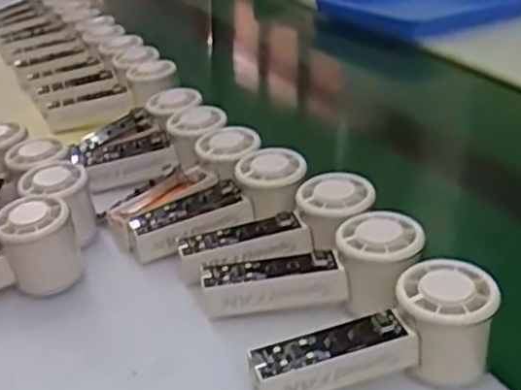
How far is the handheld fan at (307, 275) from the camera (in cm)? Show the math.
Edges: (206, 314), (425, 240)
True span ≈ 16.2 cm
Span in pixels = √((425 − 206)² + (314 − 240)²) = 231 px
Focal length ≈ 710 px
Depth = focal length × true span ÷ span in pixels = 710 × 16.2 ÷ 231 = 49.8 cm
